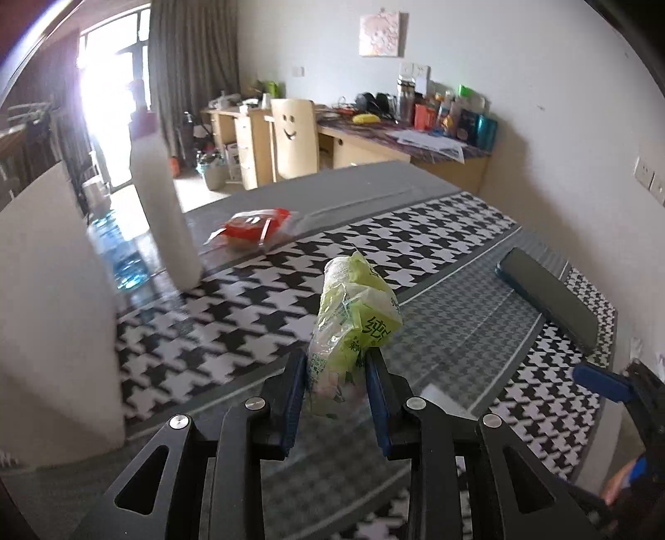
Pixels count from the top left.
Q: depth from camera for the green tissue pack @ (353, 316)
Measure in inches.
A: 4.4 in
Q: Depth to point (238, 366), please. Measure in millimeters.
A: 170 mm
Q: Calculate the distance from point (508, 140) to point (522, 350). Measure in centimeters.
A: 100.4 cm
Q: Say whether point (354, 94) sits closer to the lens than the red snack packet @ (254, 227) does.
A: no
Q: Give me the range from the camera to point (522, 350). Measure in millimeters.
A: 182 mm
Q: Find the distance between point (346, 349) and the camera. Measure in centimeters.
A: 10.9 cm
